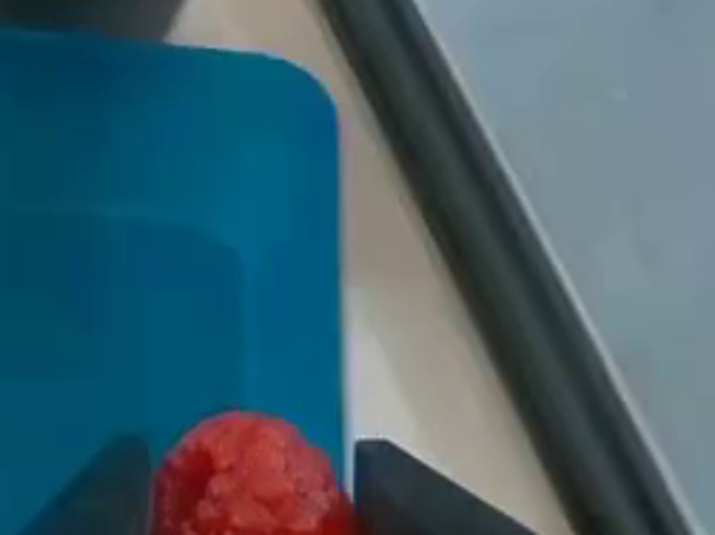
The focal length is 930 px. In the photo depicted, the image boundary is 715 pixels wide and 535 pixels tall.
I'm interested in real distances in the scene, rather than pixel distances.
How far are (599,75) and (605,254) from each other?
1.084 feet

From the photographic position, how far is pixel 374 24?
32.6 centimetres

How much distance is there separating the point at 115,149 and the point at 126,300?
44 millimetres

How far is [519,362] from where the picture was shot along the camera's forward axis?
11.38 inches

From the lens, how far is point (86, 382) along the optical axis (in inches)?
9.93

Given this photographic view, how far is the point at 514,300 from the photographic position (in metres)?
0.29

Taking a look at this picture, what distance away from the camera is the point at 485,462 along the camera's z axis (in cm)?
28.1

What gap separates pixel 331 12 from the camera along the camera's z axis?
340 millimetres

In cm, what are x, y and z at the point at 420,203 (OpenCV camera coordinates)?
(1.8, -2.0, 31.5)

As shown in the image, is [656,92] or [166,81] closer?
[166,81]

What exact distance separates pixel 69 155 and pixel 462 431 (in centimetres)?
14.0

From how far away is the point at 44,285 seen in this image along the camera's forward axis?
0.26m

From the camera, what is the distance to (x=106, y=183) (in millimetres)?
268

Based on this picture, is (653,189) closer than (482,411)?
No

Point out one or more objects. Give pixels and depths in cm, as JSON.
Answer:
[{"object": "red raspberry", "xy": [254, 525], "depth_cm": 9.3}]

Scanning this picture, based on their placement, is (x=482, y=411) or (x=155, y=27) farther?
(x=482, y=411)

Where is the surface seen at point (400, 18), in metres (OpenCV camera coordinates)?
(0.012, -0.083, 0.326)
